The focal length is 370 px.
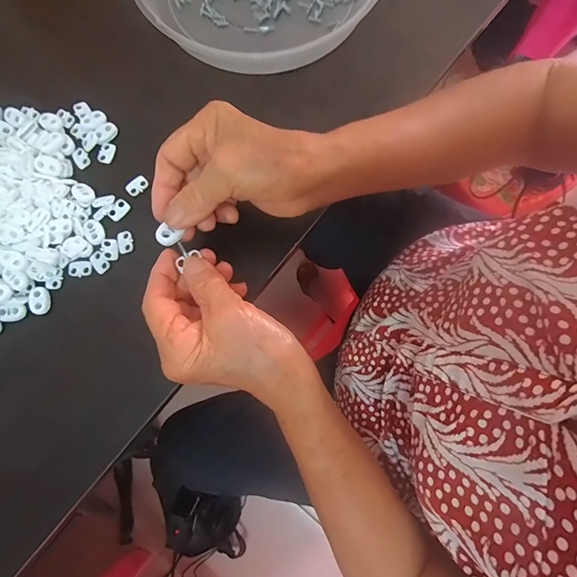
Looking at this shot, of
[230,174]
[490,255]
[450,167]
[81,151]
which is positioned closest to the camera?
[230,174]

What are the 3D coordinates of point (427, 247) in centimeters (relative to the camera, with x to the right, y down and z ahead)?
(14.5, -4.3, 38.6)

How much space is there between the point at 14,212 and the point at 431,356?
1.127ft

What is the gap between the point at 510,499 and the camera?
18.7 cm

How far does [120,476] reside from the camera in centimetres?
95.6

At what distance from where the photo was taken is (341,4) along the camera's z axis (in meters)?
0.351

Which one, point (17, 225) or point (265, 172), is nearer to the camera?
point (265, 172)

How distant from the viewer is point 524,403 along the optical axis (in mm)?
188

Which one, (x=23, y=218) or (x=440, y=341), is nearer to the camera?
(x=440, y=341)

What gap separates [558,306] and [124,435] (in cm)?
62.2

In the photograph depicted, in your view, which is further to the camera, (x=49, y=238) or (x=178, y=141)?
(x=49, y=238)

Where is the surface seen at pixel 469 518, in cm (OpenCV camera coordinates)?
(10.1, 12.9, 20.6)

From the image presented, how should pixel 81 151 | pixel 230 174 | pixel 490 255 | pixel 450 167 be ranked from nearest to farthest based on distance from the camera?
pixel 230 174 < pixel 490 255 < pixel 450 167 < pixel 81 151

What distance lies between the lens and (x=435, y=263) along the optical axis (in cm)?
35.7

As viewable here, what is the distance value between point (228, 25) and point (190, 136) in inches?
7.70

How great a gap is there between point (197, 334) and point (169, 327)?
0.017 meters

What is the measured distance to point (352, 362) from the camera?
0.372 m

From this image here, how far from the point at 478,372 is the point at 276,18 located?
0.355 meters

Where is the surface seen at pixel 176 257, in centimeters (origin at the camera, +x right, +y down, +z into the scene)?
(-7.7, -2.1, 25.3)

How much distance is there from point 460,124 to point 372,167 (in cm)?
7.3

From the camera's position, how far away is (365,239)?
53.7cm

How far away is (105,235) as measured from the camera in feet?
1.016

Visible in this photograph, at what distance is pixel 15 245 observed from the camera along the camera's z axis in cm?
29.4
